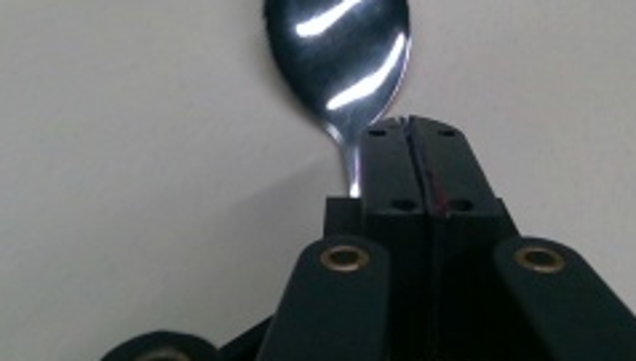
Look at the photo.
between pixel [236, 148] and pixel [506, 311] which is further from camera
pixel [236, 148]
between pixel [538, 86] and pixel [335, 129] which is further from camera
pixel [538, 86]
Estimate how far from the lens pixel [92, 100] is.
about 138 mm
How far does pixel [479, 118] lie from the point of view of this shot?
about 143 mm
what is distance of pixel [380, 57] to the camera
about 130 mm
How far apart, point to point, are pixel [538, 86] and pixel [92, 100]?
about 111 mm
